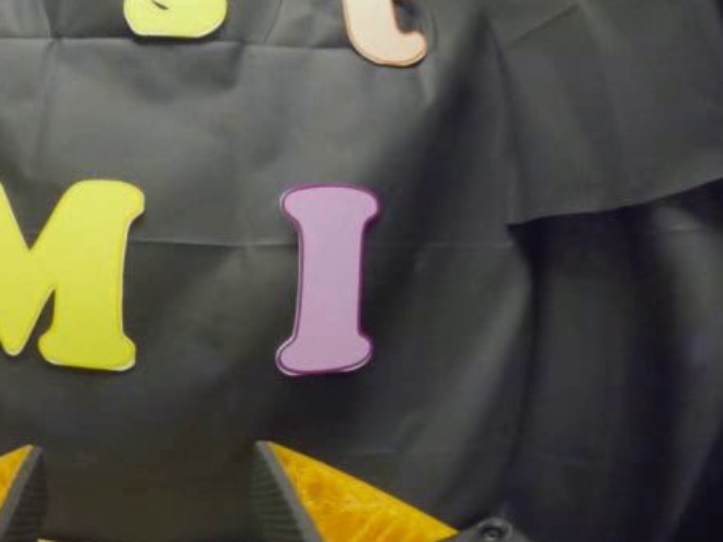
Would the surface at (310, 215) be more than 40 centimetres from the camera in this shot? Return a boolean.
True
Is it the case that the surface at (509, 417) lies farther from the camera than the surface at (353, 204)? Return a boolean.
True
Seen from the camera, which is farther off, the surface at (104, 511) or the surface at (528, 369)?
The surface at (528, 369)
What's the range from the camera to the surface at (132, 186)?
Roughly 63.9 centimetres
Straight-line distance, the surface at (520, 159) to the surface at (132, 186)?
Roughly 70.0 centimetres
